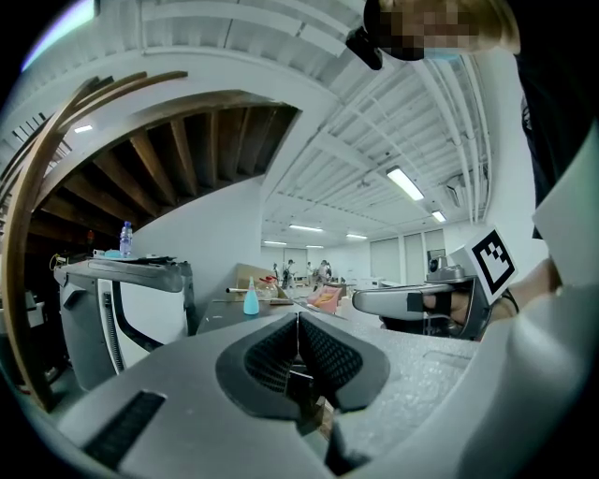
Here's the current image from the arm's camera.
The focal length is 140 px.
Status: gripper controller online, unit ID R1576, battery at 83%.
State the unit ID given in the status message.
The unit ID is R1576.
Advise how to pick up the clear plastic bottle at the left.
Grip gently around its middle, keeping it upright.
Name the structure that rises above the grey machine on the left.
A wooden staircase.
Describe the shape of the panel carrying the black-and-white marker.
It is a flat square, seen tilted.
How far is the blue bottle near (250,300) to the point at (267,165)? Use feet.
6.4
